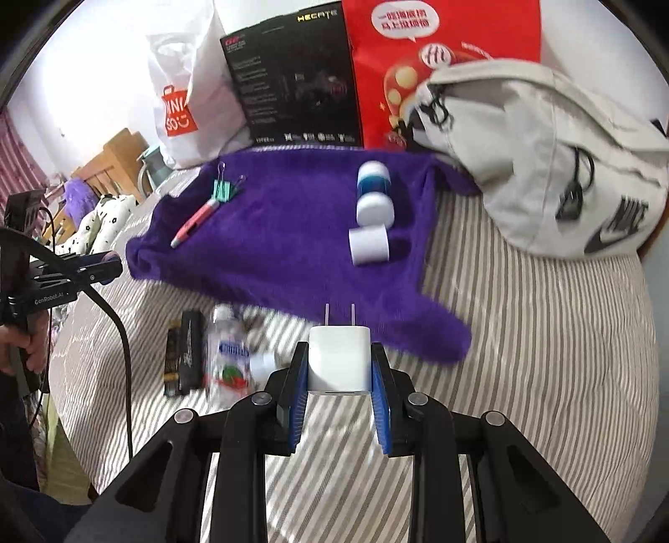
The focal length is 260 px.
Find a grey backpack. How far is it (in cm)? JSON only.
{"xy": [543, 158], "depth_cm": 13.3}
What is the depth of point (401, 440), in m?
0.064
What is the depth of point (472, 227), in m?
0.241
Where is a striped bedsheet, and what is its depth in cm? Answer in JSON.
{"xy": [522, 326], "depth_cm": 17.5}
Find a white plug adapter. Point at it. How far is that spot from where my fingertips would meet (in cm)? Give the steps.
Where the fingertips would meet: at (342, 354), depth: about 12.9 cm
White plug adapter: at (340, 361), depth: about 10.3 cm
Ahead = object depth - fingertip depth = 10.3 - 12.9 = -2.6 cm
Right of the fingertips: about -0.1 cm
Down from the fingertips: about -0.4 cm
Distance = sqrt(ahead^2 + right^2 + down^2) = sqrt((-2.6)^2 + (-0.1)^2 + (-0.4)^2) = 2.6 cm
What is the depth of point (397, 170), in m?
0.272
